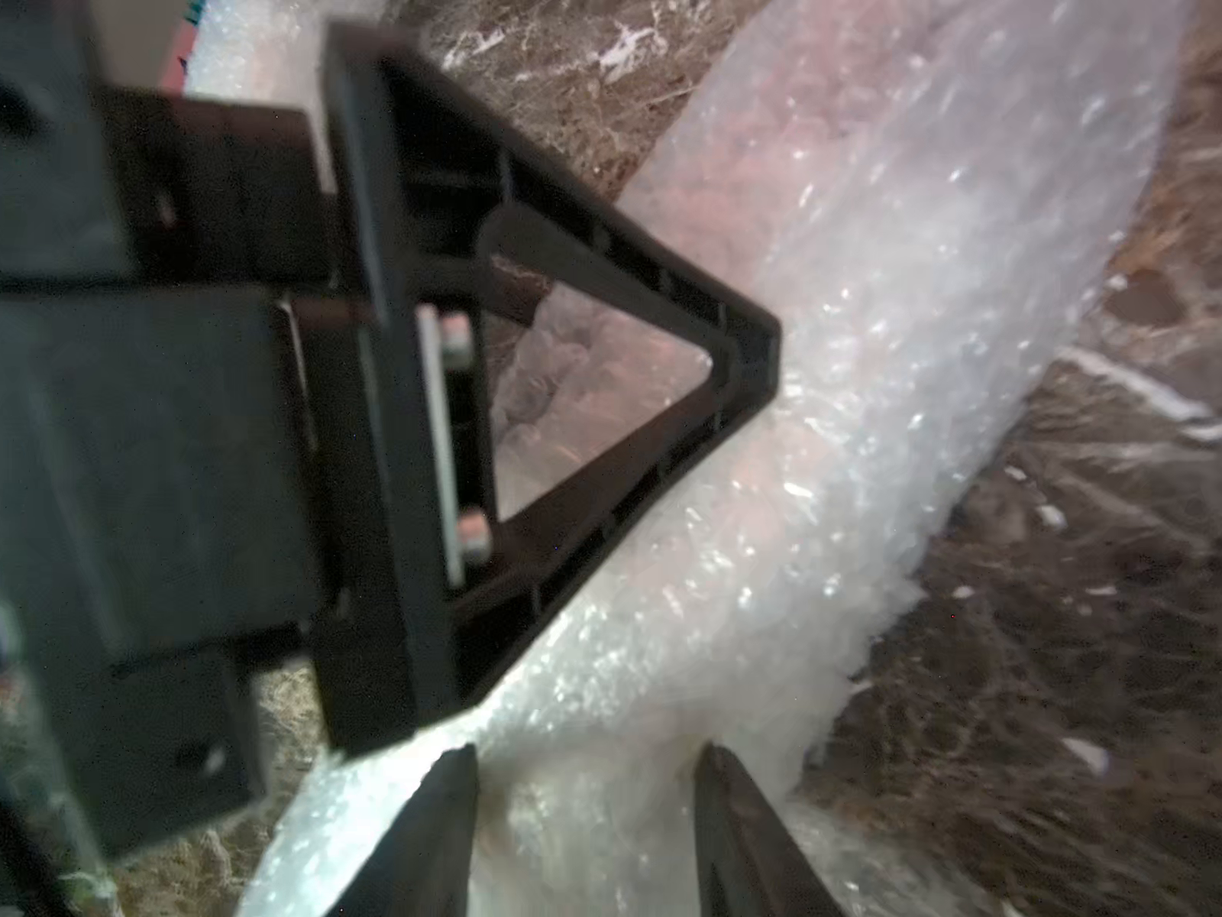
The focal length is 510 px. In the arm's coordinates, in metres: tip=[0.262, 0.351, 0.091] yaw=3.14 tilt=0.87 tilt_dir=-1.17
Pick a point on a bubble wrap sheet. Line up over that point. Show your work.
Bubble wrap sheet: at (903, 160)
Going straight down, the gripper lands at: (689, 716)
Error right in the image ≈ 0.067 m
Error up in the image ≈ 0.100 m
Image right, in the arm's axes = (cos(yaw), sin(yaw)) = (cos(3.14), sin(3.14)) = (-1.000, 0.002)
Image up, in the arm's axes = (-sin(yaw), cos(yaw)) = (-0.002, -1.000)
Move = error right · image right + error up · image up = 0.067 · (-1.000, 0.002) + 0.100 · (-0.002, -1.000) = (-0.067, -0.100) m
Target = tip + move = (0.262, 0.351) + (-0.067, -0.100) = (0.195, 0.251) m
Distance to move = √((-0.067)² + (-0.100)²) = 0.120 m
Lined up to begin with (within 0.02 m)? 0.120 ≥ 0.02, so no
